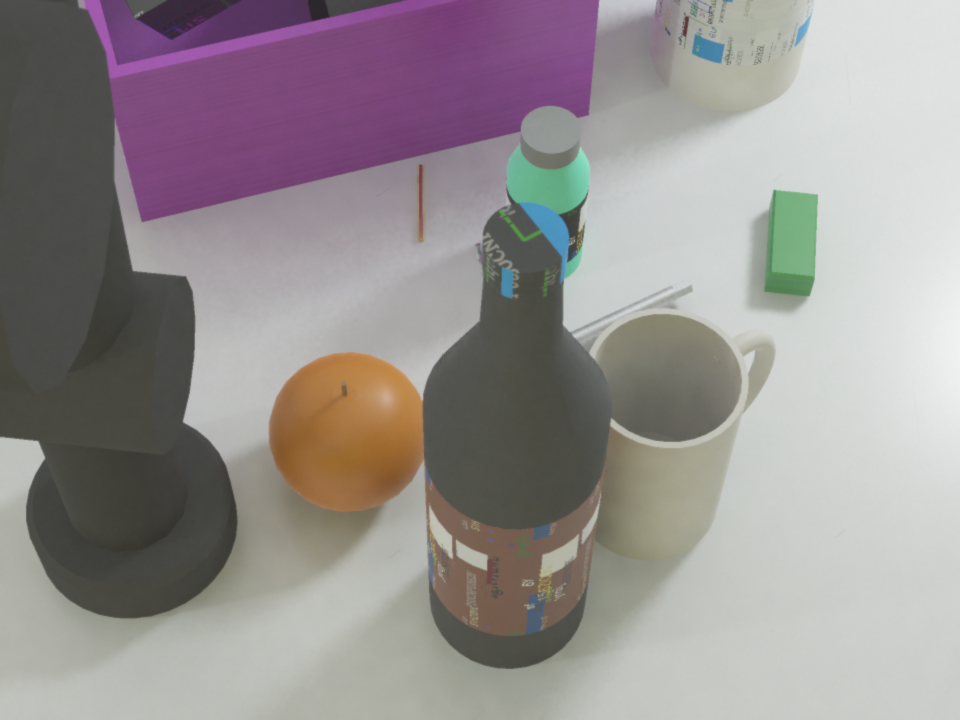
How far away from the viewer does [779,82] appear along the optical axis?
1.04 metres

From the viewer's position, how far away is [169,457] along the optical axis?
2.720 feet

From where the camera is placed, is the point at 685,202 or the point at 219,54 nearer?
the point at 219,54

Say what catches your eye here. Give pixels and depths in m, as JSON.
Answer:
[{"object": "bottle", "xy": [514, 456], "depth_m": 0.703}, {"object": "block", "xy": [791, 243], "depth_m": 0.978}]

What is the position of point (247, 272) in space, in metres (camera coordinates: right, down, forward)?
(-0.126, -0.047, 0.988)

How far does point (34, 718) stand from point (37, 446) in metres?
0.15

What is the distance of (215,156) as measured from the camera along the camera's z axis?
38.48 inches

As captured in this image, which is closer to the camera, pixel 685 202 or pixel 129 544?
pixel 129 544

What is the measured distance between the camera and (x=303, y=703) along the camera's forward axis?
2.823ft

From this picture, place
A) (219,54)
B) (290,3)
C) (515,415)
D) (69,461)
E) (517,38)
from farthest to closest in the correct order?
1. (290,3)
2. (517,38)
3. (219,54)
4. (69,461)
5. (515,415)

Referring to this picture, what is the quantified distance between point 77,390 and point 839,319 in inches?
16.95

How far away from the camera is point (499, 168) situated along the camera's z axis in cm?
102.7

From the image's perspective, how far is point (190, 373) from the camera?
797 mm

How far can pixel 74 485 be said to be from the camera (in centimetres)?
81.1

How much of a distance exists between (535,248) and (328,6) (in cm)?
39.3

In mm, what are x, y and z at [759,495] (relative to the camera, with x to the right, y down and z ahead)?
(141, 68, 920)

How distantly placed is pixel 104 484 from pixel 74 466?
19 mm

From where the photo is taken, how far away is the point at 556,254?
0.63 m
